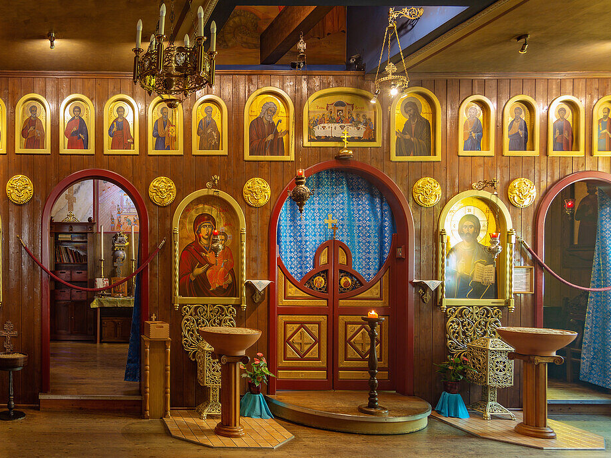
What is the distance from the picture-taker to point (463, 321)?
701cm

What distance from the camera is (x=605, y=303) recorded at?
288 inches

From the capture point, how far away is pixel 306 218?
7339 mm

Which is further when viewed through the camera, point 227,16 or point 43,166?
point 43,166

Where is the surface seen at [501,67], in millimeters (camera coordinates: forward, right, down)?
(6921, 2568, -2124)

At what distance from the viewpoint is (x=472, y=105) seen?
7.17 metres

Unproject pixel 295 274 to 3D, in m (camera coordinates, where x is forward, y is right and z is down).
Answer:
(7.26, -0.14, 0.64)

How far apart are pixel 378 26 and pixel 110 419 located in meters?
6.18

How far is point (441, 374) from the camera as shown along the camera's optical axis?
695 centimetres

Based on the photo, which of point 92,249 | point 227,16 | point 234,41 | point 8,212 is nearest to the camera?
point 227,16

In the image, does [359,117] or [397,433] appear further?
[359,117]

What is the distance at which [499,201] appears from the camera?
706 cm

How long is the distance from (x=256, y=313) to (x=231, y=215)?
53.5 inches

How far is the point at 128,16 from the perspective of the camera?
17.3 ft

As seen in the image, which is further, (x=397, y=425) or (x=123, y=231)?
(x=123, y=231)

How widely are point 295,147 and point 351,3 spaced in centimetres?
217

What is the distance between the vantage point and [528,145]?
7160 millimetres

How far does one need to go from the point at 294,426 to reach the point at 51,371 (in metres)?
4.60

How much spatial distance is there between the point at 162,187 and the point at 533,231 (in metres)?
5.01

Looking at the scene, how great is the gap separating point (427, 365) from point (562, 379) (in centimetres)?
265

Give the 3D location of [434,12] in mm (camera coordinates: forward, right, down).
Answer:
(5931, 1462, -2455)

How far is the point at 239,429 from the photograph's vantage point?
5614mm

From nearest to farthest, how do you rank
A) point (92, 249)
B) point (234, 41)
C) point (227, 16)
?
point (227, 16)
point (234, 41)
point (92, 249)
